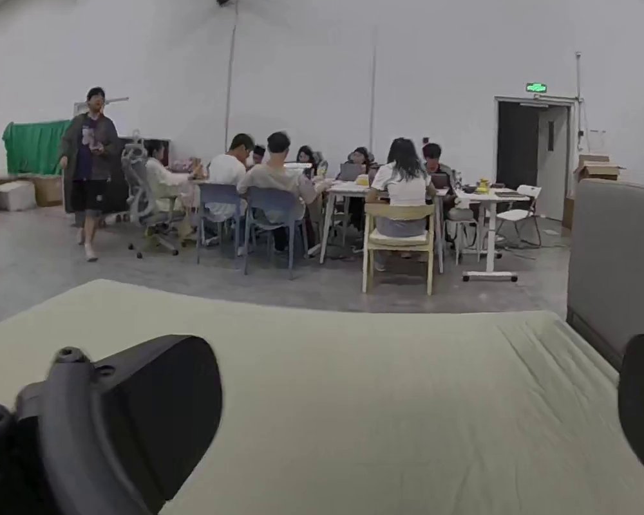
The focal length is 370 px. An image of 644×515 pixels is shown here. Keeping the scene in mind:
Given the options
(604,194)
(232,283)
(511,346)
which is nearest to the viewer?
(604,194)

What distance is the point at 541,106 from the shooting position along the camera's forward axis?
17.818 ft

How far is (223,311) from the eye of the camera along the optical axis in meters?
1.381

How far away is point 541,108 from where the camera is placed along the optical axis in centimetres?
559.6

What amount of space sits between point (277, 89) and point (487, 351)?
5.864 m

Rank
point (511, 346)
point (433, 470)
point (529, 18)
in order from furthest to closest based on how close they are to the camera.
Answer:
1. point (529, 18)
2. point (511, 346)
3. point (433, 470)

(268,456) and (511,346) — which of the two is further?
(511,346)

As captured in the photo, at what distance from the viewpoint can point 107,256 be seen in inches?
145.77

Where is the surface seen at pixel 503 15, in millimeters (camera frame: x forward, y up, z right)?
(4672, 4038, 2927)

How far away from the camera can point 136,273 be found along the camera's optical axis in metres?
3.264

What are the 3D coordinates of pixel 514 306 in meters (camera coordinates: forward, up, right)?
(2.435, -0.415, 1.370)

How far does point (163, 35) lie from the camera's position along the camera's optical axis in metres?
6.001

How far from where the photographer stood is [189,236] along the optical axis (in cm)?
445.5

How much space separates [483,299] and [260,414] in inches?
89.18

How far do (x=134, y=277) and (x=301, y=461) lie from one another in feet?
9.772

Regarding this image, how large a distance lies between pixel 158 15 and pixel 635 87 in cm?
954.4

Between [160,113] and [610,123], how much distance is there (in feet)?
27.862

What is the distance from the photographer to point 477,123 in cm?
530.6

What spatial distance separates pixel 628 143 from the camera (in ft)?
15.763

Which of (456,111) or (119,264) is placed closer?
(119,264)

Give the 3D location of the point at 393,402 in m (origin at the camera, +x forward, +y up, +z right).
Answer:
(0.840, -0.350, 0.150)

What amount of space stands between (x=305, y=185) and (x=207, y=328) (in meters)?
2.105

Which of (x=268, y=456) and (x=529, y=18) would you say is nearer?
(x=268, y=456)
